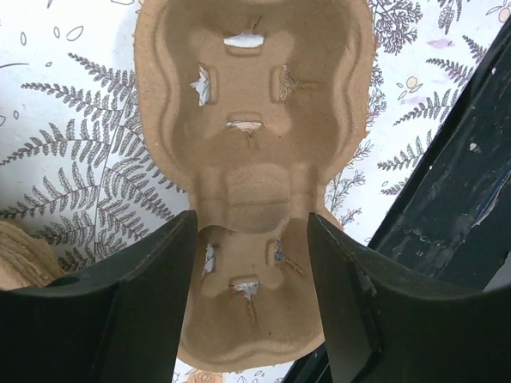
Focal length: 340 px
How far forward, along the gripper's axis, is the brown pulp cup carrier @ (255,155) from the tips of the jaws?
That'd be 4 centimeters.
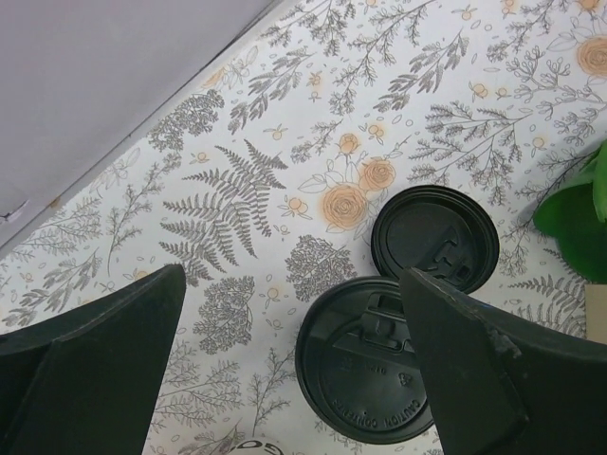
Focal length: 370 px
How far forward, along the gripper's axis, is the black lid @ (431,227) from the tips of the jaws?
That'd be 11 centimeters.
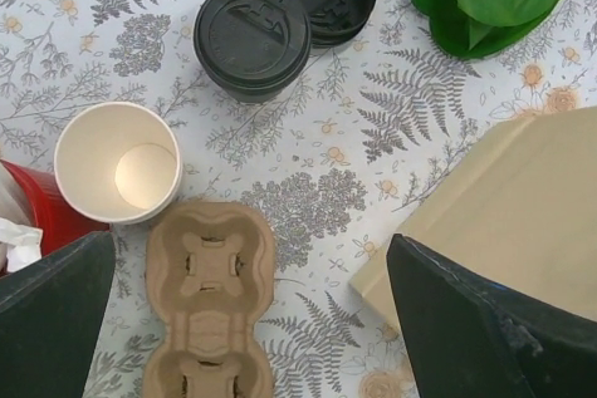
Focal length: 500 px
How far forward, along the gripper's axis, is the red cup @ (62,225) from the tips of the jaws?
That'd be 12 centimeters.
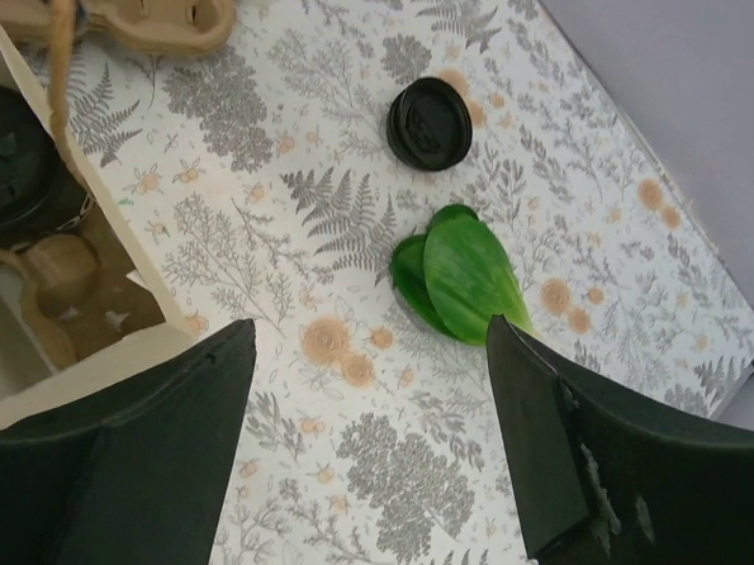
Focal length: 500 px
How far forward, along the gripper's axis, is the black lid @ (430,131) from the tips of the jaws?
That'd be 35 centimeters.
